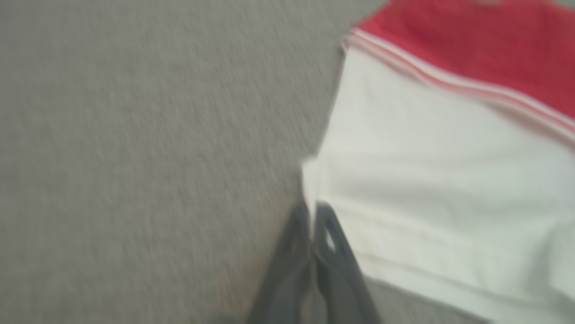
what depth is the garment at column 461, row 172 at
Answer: 0.108 meters.
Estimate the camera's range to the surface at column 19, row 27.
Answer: 0.141 meters.
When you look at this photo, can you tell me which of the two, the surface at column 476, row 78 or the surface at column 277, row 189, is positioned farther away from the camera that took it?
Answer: The surface at column 476, row 78.
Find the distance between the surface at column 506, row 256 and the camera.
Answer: 0.098 meters.
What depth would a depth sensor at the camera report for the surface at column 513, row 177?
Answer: 0.106 meters.
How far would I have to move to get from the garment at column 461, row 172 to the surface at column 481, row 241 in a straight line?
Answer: 0.028 meters.
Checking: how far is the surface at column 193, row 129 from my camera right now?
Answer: 0.121 meters.
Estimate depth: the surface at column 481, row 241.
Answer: 0.101 meters.
